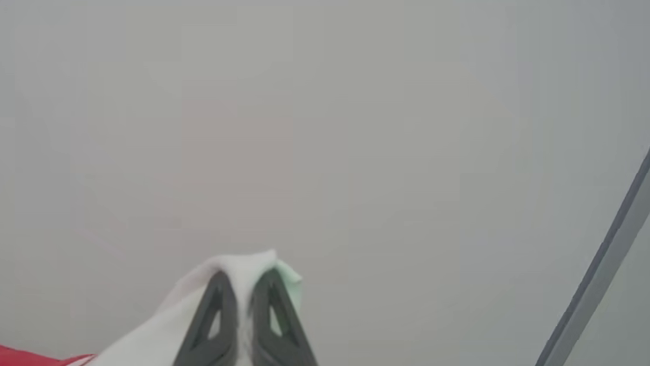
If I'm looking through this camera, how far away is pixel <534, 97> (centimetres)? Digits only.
43.3

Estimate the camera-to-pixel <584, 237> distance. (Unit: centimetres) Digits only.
47.8

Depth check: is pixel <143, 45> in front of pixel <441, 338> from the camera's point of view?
Yes.

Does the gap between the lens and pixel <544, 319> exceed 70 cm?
No.

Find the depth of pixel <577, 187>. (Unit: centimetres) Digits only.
45.9

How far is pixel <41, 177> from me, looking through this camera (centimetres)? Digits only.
48.5

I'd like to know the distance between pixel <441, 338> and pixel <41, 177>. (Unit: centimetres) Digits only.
52.8

